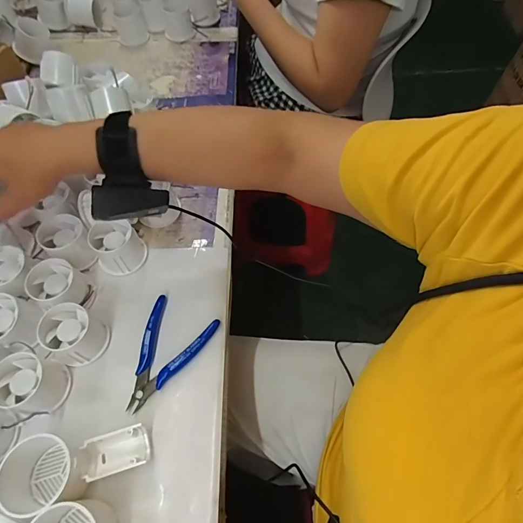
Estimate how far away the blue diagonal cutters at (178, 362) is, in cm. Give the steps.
Edge pixels: (125, 410), (219, 320)
Real size ≈ 14.1 cm
Apparent size = √((219 - 125)² + (410 - 320)²) = 130 px
Focal length ≈ 360 px
Depth = focal length · real size / apparent size = 360 · 14.1 / 130 = 39.0 cm
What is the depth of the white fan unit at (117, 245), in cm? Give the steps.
Edge pixels: (88, 245), (146, 245)
Real size ≈ 7.0 cm
Apparent size = 146 - 88 = 58 px
Depth = focal length · real size / apparent size = 360 · 7.0 / 58 = 43.4 cm
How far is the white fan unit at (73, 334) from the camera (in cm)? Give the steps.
Edge pixels: (43, 314), (99, 357)
Real size ≈ 7.5 cm
Apparent size = √((99 - 43)² + (357 - 314)²) = 71 px
Depth = focal length · real size / apparent size = 360 · 7.5 / 71 = 38.0 cm
